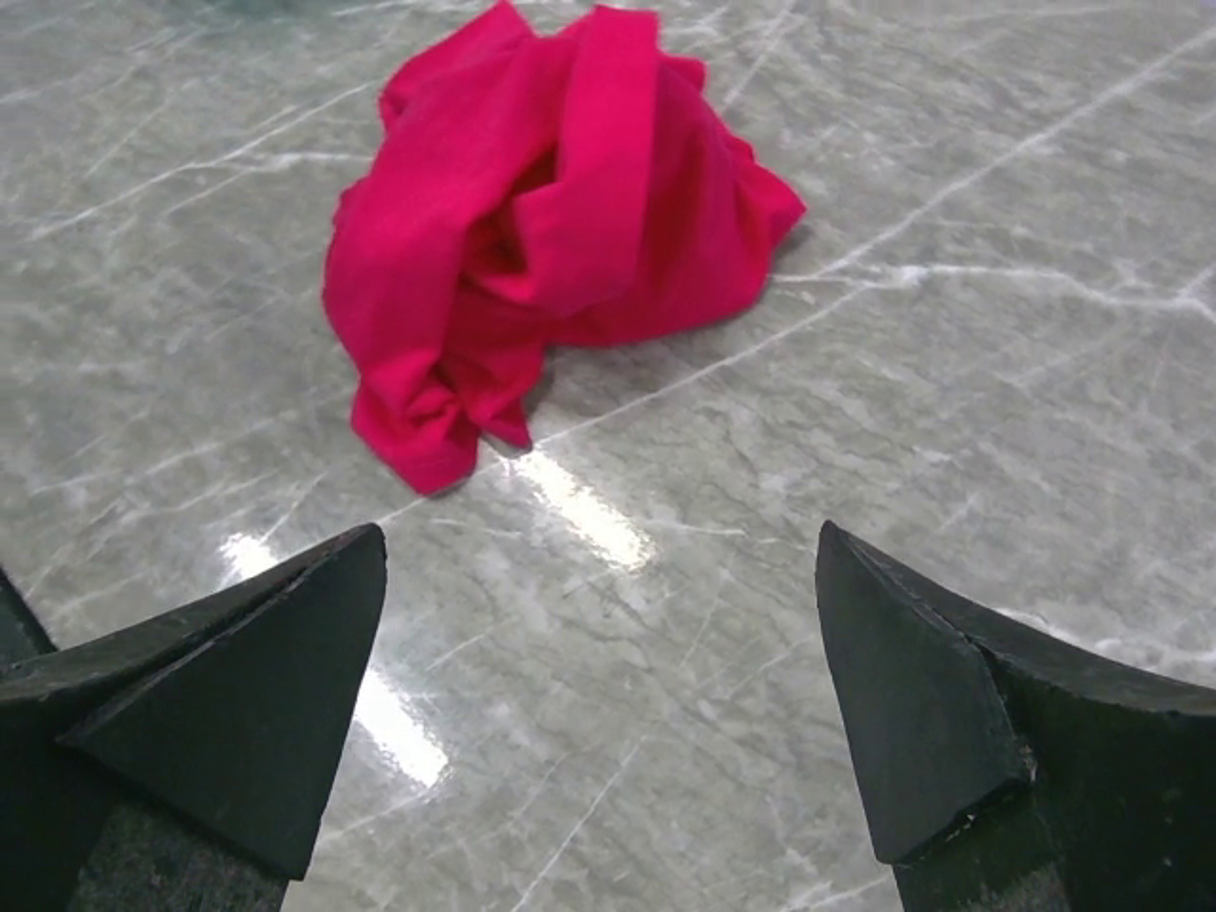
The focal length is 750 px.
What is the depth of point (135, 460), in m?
0.40
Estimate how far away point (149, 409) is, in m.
0.41
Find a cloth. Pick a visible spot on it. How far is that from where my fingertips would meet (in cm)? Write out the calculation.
Where the fingertips would meet: at (595, 545), depth: about 14.9 cm
Cloth: at (555, 194), depth: about 30.3 cm
Ahead = object depth - fingertip depth = 30.3 - 14.9 = 15.4 cm
Right of the fingertips: about -2.2 cm
Down from the fingertips: about -12.3 cm
Distance = sqrt(ahead^2 + right^2 + down^2) = sqrt(15.4^2 + (-2.2)^2 + (-12.3)^2) = 19.8 cm
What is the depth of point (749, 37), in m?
0.47
